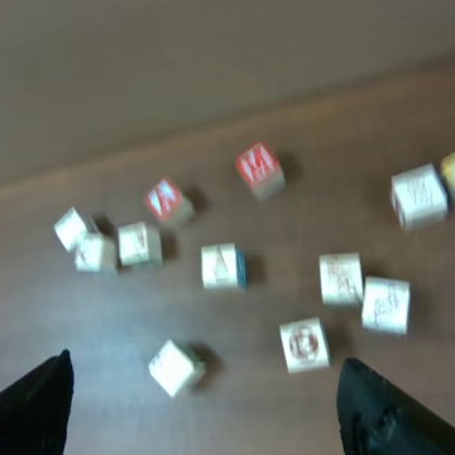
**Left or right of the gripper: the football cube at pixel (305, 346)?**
Right

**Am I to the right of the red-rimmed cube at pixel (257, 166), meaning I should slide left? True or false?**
False

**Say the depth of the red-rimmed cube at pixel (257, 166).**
360 mm

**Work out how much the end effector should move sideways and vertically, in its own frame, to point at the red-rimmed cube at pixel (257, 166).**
Right: 44 mm; down: 30 mm

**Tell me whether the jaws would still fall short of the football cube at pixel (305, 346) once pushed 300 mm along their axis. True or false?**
False

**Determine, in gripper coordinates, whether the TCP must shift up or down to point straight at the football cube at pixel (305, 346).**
Down

